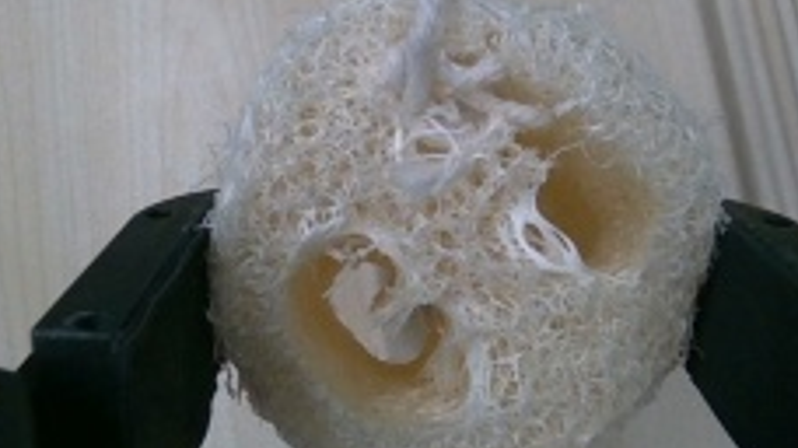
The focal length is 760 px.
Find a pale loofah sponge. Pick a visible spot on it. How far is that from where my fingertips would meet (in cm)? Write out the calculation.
Where the fingertips would meet: pixel (440, 229), depth ≈ 11.2 cm
Pale loofah sponge: pixel (467, 211), depth ≈ 7.3 cm
Ahead = object depth - fingertip depth = 7.3 - 11.2 = -3.9 cm
Right of the fingertips ≈ -0.1 cm
Down from the fingertips ≈ -0.4 cm
Distance = √(ahead² + right² + down²) = √((-3.9)² + (-0.1)² + (-0.4)²) = 3.9 cm
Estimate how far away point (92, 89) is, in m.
0.216
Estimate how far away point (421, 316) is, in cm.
7.7
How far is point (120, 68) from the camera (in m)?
0.217
